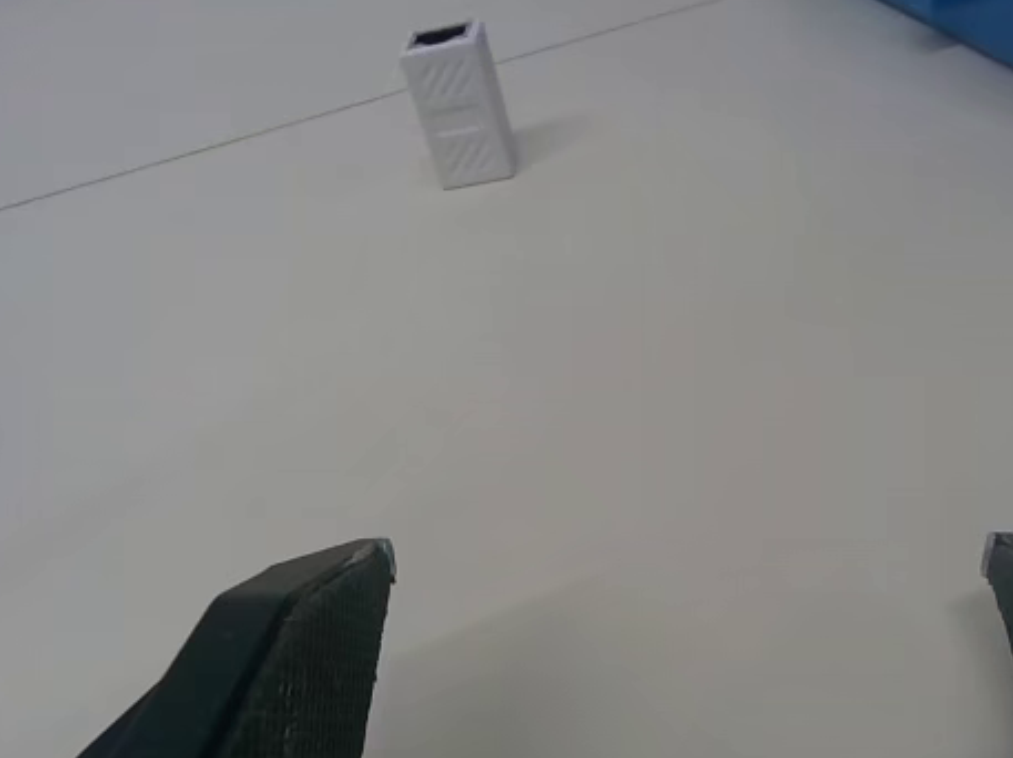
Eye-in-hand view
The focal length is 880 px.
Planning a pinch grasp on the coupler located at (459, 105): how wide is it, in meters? about 0.02 meters
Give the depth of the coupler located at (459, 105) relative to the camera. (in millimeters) about 213 millimeters
